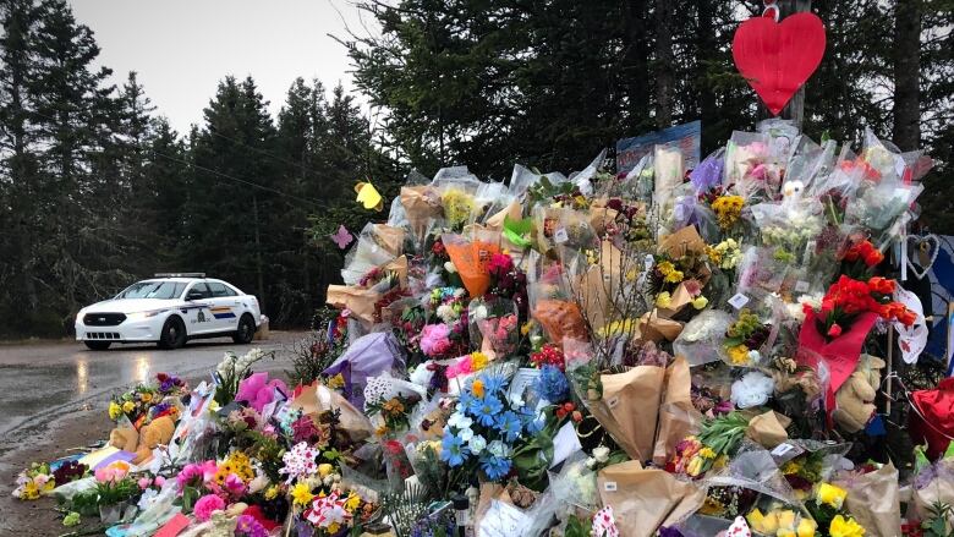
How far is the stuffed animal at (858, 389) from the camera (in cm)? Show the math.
Endpoints: (865, 354), (849, 433)
Actual span ≈ 39.5 cm
Apparent span = sqrt((865 - 849)^2 + (433 - 354)^2) = 81 px
Focal length ≈ 710 px
Distance from the camera = focal length * actual span / apparent span = 710 * 39.5 / 81 = 346.2 cm
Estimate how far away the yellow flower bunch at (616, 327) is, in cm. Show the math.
Endpoints: (596, 332), (635, 328)
Actual span ≈ 20.7 cm
Apparent span = sqrt((635 - 596)^2 + (332 - 328)^2) = 39 px
Distance from the camera = focal length * actual span / apparent span = 710 * 20.7 / 39 = 376.8 cm
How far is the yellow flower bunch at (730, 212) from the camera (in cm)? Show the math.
Endpoints: (728, 194), (728, 229)
Actual span ≈ 21.1 cm
Apparent span = 229 - 194 = 35 px
Distance from the camera = focal length * actual span / apparent span = 710 * 21.1 / 35 = 428.0 cm
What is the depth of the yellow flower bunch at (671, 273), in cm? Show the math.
Endpoints: (658, 262), (680, 282)
Actual span ≈ 17.2 cm
Apparent span = sqrt((680 - 658)^2 + (282 - 262)^2) = 30 px
Distance from the camera = focal length * actual span / apparent span = 710 * 17.2 / 30 = 407.1 cm
